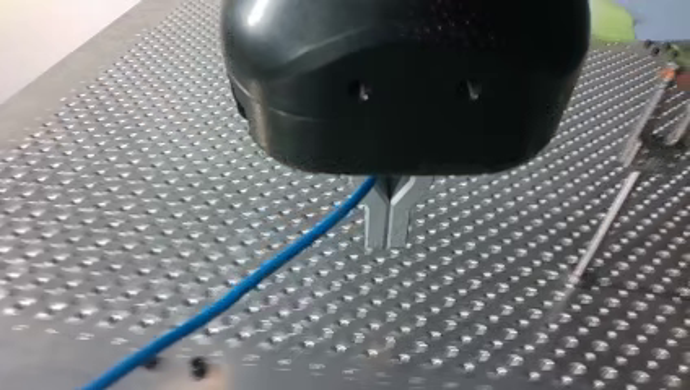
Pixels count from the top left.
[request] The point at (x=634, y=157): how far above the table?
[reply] 11.3 centimetres
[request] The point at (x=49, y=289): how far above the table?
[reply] 0.0 centimetres
